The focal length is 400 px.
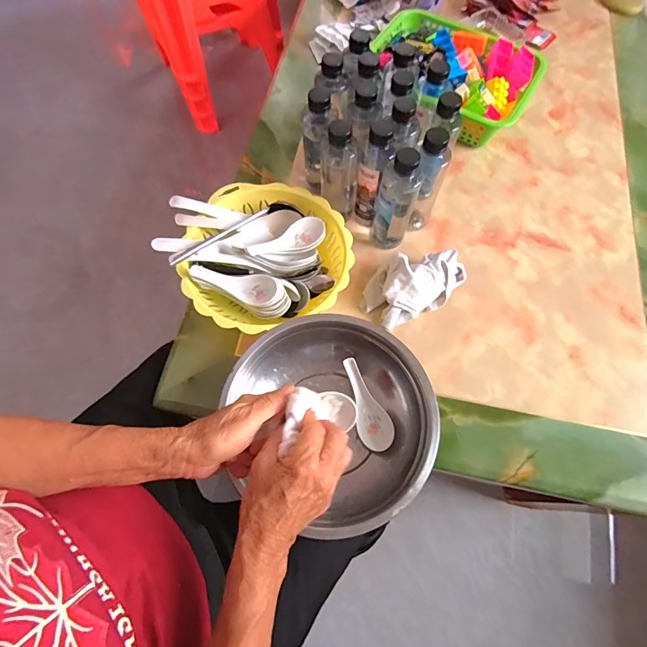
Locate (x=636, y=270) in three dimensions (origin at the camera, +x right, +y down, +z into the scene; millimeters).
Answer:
(503, -84, 643)

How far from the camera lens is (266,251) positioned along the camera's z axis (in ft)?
1.94

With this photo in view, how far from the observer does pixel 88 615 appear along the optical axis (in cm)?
25.2

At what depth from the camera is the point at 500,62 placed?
734mm

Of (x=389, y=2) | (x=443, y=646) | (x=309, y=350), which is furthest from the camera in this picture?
(x=389, y=2)

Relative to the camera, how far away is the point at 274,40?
134.2 centimetres

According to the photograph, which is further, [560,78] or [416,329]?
[560,78]

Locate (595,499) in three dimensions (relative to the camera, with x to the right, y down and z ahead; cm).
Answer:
(34.9, 22.6, 51.4)

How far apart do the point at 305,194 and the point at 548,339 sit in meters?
0.43

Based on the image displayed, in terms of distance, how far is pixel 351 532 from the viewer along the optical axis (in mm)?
442

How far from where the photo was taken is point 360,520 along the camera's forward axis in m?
0.45

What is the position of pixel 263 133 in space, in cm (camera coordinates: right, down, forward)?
(-11.7, -37.3, 78.6)

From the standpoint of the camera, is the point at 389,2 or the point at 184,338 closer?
the point at 184,338

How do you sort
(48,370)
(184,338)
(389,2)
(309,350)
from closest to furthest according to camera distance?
(309,350)
(184,338)
(389,2)
(48,370)

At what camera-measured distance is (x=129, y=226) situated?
126.1 cm

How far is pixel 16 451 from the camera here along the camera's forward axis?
31.0 centimetres

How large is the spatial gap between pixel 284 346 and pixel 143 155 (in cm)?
130.5

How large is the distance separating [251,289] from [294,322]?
0.283 ft

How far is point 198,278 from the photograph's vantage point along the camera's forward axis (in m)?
0.56

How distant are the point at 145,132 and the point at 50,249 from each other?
563 millimetres

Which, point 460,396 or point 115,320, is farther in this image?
point 115,320

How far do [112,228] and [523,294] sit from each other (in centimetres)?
120.2

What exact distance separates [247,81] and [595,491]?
1.99 meters
